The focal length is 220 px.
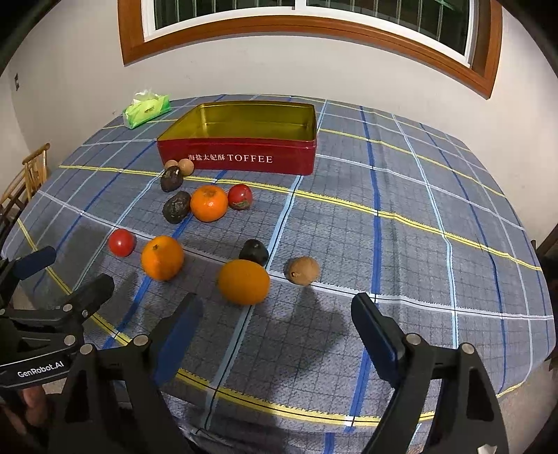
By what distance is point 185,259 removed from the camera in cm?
19.7

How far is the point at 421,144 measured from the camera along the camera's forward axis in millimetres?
400

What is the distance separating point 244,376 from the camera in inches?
5.30

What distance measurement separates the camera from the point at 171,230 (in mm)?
219

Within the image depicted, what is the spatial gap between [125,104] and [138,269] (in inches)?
41.69

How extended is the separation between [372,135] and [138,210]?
45.0cm

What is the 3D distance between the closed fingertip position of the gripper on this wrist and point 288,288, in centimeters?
5.4

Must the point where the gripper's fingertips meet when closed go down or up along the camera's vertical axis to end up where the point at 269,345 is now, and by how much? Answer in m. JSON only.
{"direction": "down", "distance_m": 0.047}

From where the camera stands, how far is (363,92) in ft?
1.876

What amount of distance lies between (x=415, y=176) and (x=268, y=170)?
249 mm

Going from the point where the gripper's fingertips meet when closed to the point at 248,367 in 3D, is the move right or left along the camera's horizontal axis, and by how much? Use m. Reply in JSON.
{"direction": "left", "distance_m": 0.023}

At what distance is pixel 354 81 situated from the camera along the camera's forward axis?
0.550 m

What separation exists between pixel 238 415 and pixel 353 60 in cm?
84.9

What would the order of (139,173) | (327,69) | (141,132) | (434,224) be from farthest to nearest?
(327,69) > (141,132) > (139,173) > (434,224)

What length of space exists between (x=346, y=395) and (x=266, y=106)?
0.450 m

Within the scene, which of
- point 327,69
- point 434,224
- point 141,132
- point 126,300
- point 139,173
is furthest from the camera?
point 327,69

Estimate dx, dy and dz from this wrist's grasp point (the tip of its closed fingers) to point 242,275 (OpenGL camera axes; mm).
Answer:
(-28, 8, -28)

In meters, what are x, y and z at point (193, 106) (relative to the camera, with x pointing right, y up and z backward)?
(-0.245, 0.375, -0.502)

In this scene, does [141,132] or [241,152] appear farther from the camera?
[141,132]

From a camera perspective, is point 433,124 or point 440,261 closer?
point 440,261

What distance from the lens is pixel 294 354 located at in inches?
5.80

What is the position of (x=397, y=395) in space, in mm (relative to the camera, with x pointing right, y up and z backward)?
(36, -48, -44)

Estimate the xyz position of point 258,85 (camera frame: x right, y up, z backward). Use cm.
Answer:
(-6.9, 54.1, -62.7)

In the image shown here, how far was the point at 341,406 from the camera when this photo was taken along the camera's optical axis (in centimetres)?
11.9

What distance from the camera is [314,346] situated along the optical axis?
0.152 metres

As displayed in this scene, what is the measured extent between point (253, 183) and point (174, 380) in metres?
0.232

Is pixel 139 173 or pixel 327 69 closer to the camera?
pixel 139 173
